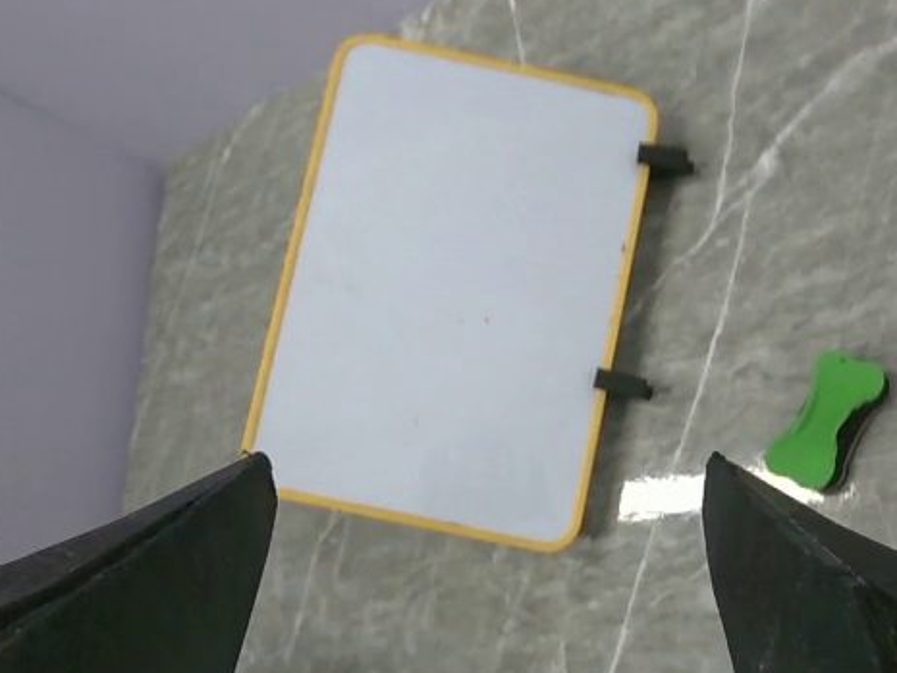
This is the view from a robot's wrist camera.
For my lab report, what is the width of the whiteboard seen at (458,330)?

Maybe 0.214 m.

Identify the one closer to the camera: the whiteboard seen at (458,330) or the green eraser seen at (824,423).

Going with the green eraser.

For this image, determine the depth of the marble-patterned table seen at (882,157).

Roughly 0.423 m from the viewpoint.

